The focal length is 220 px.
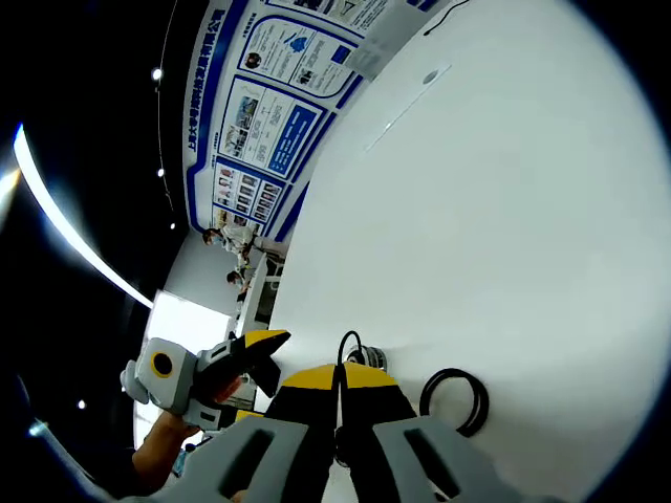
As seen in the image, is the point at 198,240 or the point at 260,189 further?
the point at 198,240

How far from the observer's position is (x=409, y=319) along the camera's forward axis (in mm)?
164

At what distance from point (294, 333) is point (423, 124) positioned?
0.42 metres

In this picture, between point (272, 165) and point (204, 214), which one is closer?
point (272, 165)

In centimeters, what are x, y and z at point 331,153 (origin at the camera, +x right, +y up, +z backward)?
(-3.0, 40.6, -78.2)

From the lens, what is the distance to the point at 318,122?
1.96 m

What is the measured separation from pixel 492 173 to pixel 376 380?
160mm

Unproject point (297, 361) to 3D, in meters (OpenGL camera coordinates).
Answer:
(-0.072, -0.171, -0.341)

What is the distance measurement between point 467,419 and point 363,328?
141 mm

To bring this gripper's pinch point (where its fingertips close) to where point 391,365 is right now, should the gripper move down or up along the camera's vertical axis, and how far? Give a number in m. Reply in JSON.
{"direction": "down", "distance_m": 0.023}

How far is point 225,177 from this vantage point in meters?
2.66

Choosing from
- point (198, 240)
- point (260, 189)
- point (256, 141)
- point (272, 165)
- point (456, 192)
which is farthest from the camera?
point (198, 240)

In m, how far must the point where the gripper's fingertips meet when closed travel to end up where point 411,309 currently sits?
0.07

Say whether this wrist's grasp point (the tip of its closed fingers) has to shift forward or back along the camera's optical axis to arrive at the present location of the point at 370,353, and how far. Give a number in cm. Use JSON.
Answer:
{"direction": "forward", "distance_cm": 4.1}

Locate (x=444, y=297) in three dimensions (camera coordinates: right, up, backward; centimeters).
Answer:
(7.3, -2.6, -14.1)

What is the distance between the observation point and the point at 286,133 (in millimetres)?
2088

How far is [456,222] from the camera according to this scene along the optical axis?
15.2 cm

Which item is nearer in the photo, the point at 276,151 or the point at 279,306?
the point at 279,306

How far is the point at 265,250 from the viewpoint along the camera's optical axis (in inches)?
87.12

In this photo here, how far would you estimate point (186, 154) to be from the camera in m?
2.25

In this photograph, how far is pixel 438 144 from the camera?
201mm

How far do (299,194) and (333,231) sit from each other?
8.927 ft

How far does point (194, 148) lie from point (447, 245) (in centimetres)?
319.0

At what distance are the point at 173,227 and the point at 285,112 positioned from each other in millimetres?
2836

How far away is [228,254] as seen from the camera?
13.132ft

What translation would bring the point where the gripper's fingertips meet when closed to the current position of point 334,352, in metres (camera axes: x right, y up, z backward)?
(-0.010, -0.048, -0.120)

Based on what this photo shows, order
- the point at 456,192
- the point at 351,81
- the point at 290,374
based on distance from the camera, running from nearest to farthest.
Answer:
the point at 456,192 < the point at 290,374 < the point at 351,81
